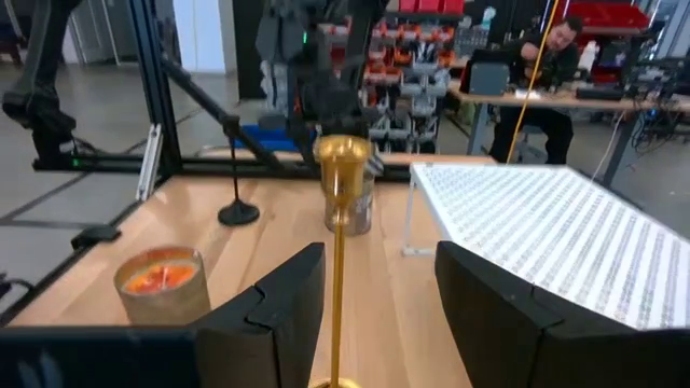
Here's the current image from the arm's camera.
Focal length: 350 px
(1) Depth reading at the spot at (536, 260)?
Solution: about 27.8 cm
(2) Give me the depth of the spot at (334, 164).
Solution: about 18.4 cm
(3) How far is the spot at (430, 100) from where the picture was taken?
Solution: about 219.3 cm
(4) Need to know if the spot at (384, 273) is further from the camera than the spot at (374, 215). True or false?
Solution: false
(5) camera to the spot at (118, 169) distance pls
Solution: about 71.8 cm
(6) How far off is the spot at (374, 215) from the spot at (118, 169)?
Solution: about 54.3 cm
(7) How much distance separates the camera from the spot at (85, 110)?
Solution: about 377.3 cm
